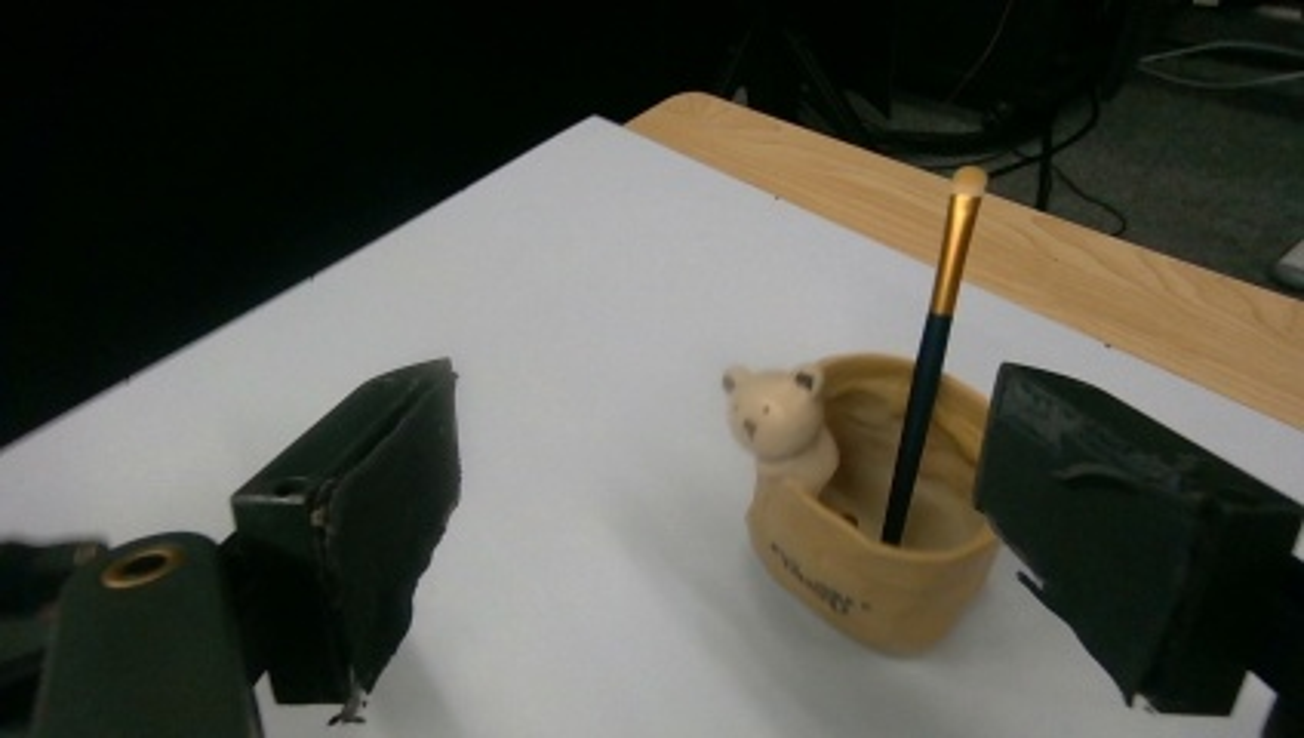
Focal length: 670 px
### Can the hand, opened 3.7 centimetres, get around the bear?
Yes

